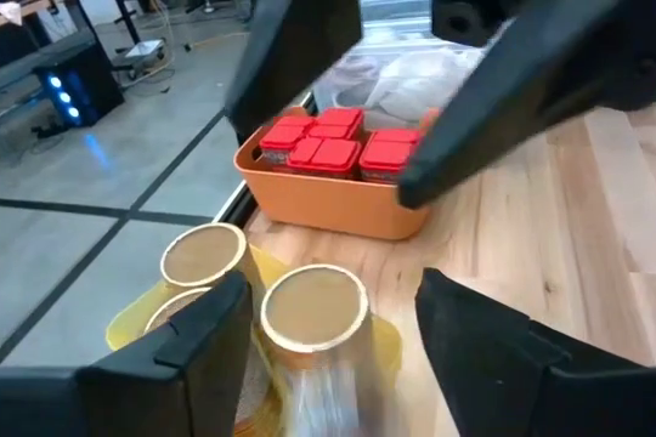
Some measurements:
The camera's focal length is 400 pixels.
Would the tool's pointing direction hit within 4 cm of the orange tray seen at 322,208? Write 1 for yes and 0 for no.
0

Is the orange tray seen at 322,208 still farther away than 20 cm along the line the tool tip is pointing? Write 1 for yes and 0 for no.
1

